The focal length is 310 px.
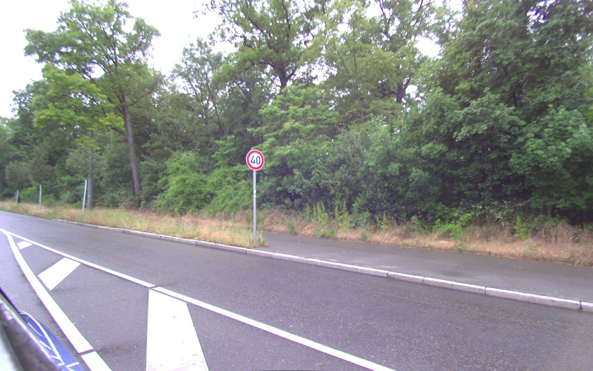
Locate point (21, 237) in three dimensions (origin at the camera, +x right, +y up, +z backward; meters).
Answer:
(-9.78, -1.87, -11.15)

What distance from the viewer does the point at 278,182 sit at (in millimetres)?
15635

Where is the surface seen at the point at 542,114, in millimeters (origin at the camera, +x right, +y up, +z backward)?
(7639, 2082, -9406)

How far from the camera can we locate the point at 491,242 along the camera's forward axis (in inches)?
388

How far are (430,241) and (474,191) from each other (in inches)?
96.3

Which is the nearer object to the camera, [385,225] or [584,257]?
[584,257]

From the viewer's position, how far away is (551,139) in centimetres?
851

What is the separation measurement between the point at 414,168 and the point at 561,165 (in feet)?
13.5

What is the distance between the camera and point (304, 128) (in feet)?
53.5

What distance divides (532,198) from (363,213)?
5.63 metres

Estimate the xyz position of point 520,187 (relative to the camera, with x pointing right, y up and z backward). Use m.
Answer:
(7.21, -0.09, -9.71)

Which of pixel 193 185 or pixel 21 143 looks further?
pixel 21 143

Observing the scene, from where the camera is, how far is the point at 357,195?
44.6ft

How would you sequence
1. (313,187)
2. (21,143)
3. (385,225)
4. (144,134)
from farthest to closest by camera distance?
(21,143), (144,134), (313,187), (385,225)

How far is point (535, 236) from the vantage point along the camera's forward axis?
946 centimetres

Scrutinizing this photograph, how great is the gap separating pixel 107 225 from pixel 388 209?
41.7ft

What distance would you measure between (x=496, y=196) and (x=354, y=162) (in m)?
5.49

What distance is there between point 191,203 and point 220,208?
10.0 feet

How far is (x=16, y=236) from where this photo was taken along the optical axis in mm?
11527

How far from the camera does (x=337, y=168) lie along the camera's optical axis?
47.7 feet

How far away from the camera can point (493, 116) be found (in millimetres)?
9038

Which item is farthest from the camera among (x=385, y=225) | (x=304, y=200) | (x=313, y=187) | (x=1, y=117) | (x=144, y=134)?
(x=1, y=117)

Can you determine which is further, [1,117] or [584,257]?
[1,117]
